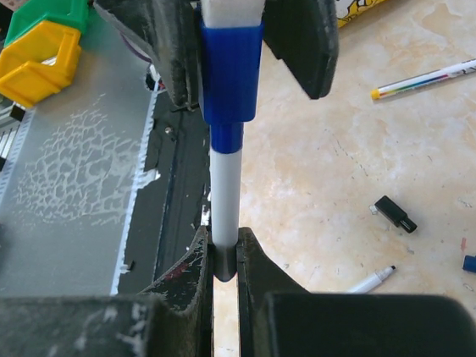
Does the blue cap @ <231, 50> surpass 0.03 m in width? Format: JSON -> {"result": false}
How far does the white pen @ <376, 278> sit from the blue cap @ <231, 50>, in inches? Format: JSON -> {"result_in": 9.2}
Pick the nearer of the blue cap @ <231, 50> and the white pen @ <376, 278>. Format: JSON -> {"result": "blue cap"}
